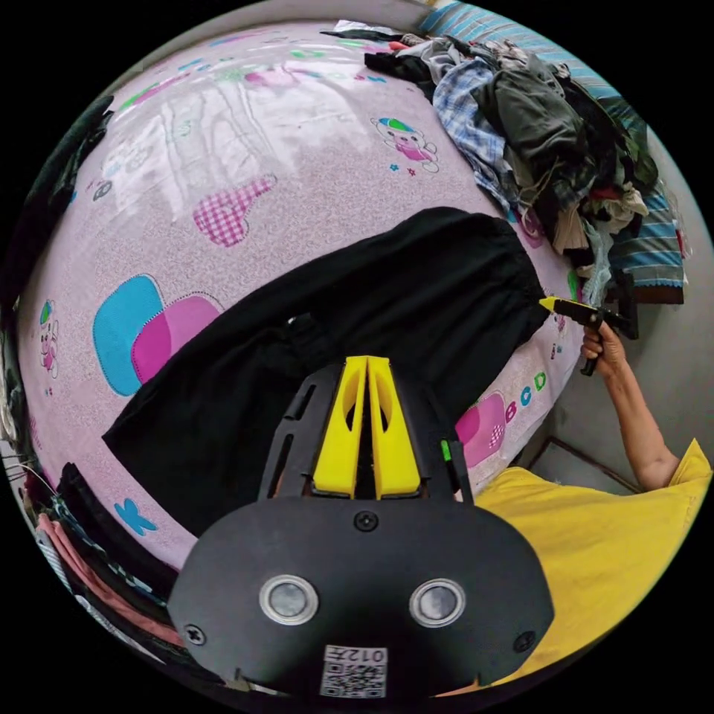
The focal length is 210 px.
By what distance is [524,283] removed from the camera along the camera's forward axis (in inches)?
13.38

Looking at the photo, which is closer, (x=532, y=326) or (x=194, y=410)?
(x=194, y=410)

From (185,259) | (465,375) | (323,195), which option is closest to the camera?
(185,259)

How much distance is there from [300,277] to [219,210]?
16.3 centimetres

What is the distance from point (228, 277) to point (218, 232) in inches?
2.73

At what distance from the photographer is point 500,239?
0.31 metres

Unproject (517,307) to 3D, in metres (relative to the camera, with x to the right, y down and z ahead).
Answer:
(0.324, -0.111, 0.346)

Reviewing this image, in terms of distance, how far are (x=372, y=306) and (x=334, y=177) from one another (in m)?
0.21

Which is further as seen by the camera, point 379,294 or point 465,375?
point 465,375

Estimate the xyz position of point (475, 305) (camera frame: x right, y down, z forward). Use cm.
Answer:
(19.7, -9.6, 31.3)

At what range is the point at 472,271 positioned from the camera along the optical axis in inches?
11.47

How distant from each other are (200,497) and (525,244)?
0.86 meters

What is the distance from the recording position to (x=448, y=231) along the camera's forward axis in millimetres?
276

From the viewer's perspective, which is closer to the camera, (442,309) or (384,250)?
(384,250)

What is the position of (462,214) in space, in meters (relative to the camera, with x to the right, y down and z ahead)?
(0.178, -0.250, 0.277)

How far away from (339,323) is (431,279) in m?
0.15

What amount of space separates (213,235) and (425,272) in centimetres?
29.9

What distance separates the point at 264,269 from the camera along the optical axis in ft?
0.77

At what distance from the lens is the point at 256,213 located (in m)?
0.22

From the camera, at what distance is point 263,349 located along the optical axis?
23.7 centimetres

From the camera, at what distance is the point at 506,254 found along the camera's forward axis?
317 mm

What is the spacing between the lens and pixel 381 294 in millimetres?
265

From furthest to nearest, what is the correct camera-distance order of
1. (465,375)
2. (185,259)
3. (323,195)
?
(465,375) > (323,195) > (185,259)
